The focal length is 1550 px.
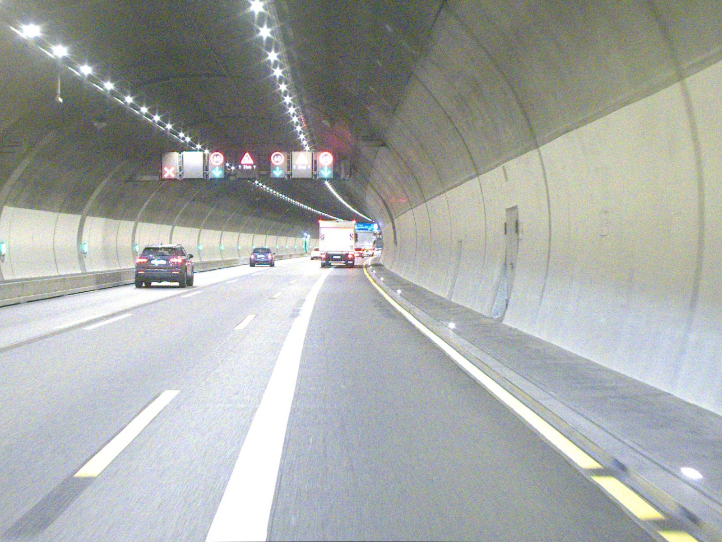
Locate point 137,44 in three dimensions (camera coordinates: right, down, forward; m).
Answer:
(-7.33, -7.39, 50.60)

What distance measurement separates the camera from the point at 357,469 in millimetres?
10677

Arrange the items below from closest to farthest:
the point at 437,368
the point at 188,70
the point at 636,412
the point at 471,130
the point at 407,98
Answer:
the point at 636,412, the point at 437,368, the point at 471,130, the point at 407,98, the point at 188,70

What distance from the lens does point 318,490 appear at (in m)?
9.74

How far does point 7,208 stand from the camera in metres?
60.1

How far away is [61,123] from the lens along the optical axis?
194 feet

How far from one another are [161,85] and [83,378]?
4595cm

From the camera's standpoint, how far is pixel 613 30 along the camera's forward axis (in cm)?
1697

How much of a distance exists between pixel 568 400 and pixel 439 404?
126 centimetres

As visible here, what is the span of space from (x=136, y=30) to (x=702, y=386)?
119ft

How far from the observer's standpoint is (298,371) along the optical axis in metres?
18.6

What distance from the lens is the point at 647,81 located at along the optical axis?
16.5 meters

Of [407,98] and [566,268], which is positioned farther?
[407,98]

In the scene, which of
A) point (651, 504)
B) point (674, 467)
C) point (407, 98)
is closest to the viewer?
point (651, 504)

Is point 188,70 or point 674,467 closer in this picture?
point 674,467

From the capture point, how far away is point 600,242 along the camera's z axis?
20958mm

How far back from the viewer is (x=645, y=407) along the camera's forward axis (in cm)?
1365

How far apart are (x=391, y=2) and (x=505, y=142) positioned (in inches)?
137

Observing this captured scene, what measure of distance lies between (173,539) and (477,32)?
18.1 m

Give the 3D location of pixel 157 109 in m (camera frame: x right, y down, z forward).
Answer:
(-9.19, -7.26, 69.69)

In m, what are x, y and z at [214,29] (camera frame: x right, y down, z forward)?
(-4.57, -7.45, 47.93)

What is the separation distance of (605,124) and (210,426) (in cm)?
835
